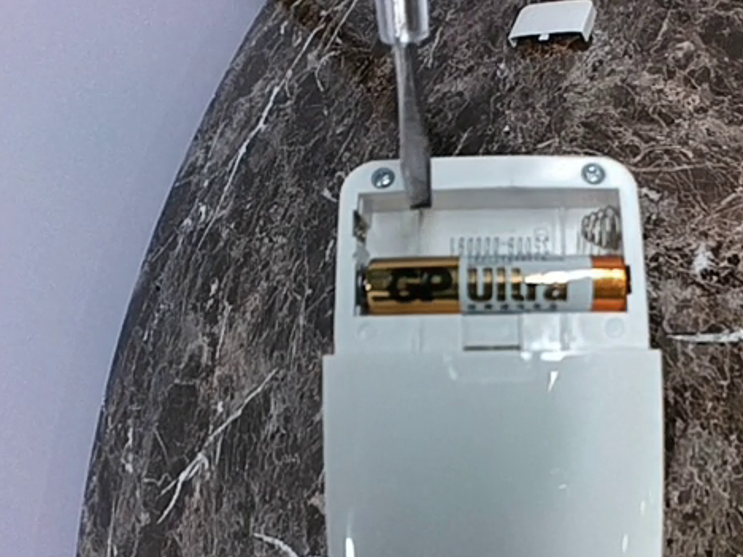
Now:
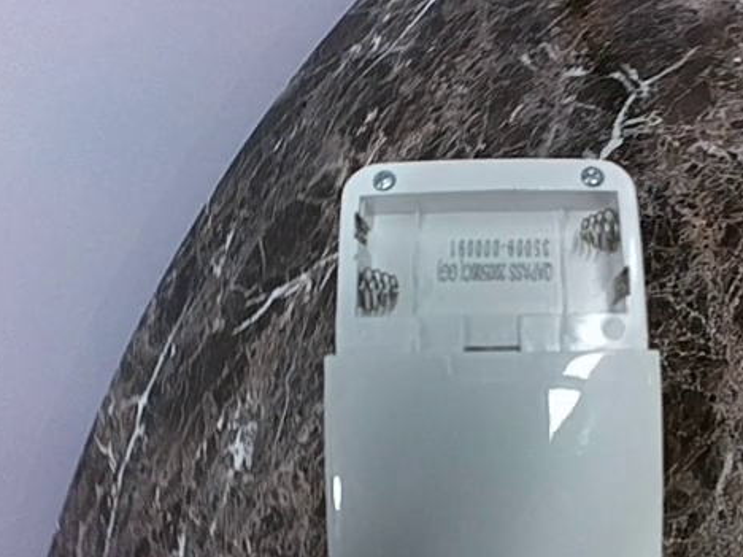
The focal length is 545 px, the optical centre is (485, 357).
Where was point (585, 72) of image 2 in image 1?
hidden
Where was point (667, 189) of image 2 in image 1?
hidden
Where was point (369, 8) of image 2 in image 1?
[190, 177]
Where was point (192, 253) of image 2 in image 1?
[103, 456]
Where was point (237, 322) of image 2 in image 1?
[159, 512]
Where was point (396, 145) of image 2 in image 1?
[240, 310]
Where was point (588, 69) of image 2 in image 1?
hidden
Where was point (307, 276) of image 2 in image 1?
[202, 455]
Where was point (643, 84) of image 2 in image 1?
hidden
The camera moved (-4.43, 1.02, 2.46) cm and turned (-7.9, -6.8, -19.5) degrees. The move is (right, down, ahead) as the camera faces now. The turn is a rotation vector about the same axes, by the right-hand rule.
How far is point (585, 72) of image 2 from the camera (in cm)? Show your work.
In image 1: hidden, so can't triangulate
Depth: about 30.3 cm
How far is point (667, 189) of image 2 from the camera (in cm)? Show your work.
In image 1: hidden, so can't triangulate
Depth: about 25.1 cm
